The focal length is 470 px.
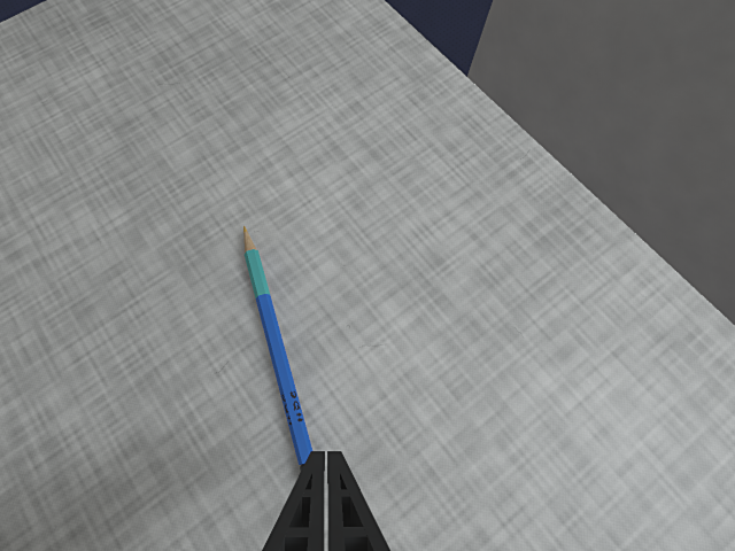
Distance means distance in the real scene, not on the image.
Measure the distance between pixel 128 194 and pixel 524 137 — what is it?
21.6 centimetres

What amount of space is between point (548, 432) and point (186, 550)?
160mm

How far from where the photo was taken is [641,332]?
23.2cm

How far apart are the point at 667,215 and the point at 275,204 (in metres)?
0.593

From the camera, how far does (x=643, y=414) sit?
0.218 meters

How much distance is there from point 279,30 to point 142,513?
0.886ft

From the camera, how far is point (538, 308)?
233 mm

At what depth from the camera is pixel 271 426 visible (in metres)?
0.207

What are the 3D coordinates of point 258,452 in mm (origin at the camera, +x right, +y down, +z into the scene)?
(-47, 77, 202)

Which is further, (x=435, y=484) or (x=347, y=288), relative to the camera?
(x=347, y=288)

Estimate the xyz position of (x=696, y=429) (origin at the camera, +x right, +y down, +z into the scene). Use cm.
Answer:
(14.2, 6.7, 21.7)

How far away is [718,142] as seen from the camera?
1.775ft

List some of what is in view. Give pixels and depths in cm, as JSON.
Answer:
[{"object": "pencil", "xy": [277, 352], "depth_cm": 21.1}]

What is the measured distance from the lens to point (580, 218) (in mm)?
251

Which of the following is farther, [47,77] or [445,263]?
[47,77]

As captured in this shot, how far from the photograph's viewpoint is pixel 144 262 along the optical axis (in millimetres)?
230

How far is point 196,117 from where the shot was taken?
262mm
